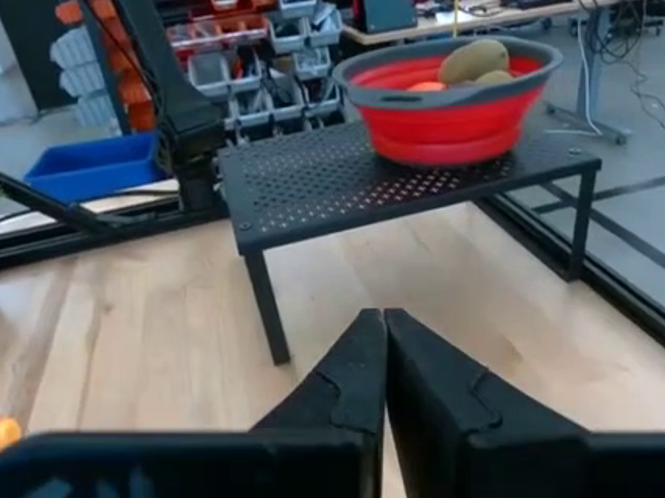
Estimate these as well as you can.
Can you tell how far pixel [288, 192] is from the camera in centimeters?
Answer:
44.5
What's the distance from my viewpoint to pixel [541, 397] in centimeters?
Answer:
39.5
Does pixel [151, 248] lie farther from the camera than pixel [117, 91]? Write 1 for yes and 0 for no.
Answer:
0
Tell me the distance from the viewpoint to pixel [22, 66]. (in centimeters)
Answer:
428.6
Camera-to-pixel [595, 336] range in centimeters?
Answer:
44.2
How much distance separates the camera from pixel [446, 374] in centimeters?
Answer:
7.3
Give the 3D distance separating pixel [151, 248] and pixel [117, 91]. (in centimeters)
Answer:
227.3
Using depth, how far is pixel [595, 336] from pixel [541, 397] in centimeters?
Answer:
9.2
